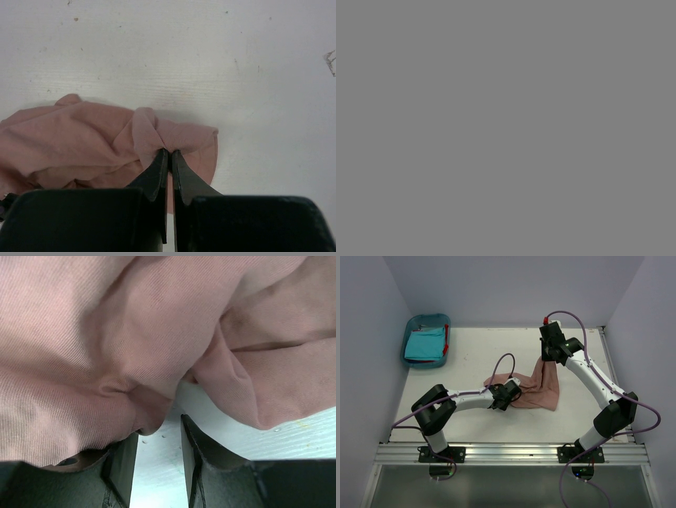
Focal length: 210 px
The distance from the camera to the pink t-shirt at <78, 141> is 333 millimeters.
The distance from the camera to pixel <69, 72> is 341 millimeters.
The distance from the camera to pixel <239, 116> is 366 millimeters.
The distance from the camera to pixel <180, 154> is 130 millimeters.
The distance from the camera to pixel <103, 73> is 344 millimeters.
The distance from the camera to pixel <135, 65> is 346 millimeters.
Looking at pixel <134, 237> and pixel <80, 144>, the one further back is pixel <80, 144>.
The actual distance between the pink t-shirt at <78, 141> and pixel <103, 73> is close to 121 millimeters.
